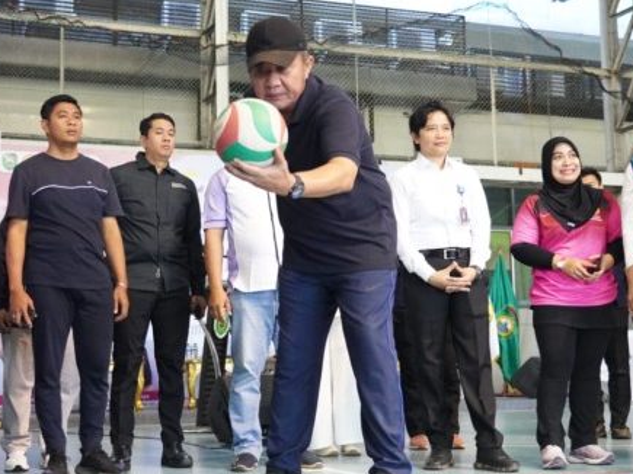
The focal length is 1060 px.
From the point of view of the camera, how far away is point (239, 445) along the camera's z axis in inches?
186

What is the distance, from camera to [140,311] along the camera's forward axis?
15.5ft

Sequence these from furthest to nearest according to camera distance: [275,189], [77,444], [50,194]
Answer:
[77,444] > [50,194] > [275,189]

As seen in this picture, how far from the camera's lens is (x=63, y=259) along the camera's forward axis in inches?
170

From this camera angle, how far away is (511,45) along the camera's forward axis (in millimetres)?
12314

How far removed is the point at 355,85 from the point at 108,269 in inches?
284

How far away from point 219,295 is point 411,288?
886 millimetres

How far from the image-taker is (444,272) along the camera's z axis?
14.9 ft

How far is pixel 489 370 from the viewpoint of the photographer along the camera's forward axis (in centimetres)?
458

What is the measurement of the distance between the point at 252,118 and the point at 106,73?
8253 mm

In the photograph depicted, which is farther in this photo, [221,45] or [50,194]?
[221,45]

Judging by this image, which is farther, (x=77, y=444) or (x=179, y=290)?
(x=77, y=444)

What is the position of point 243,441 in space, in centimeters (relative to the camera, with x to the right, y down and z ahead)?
(-32, 91, 472)

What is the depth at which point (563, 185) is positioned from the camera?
15.6ft

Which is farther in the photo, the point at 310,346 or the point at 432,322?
the point at 432,322

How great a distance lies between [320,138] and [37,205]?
5.51 feet

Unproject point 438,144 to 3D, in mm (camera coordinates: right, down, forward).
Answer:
(552, -418, 4803)

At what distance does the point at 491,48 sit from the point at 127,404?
335 inches

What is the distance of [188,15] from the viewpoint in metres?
11.0

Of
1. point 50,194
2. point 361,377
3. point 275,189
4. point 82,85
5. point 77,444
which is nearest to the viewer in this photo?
point 275,189

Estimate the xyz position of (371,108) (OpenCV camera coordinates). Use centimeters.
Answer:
(60, -139, 1147)

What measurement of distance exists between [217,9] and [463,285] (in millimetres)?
6788

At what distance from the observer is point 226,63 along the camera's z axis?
10.6 m
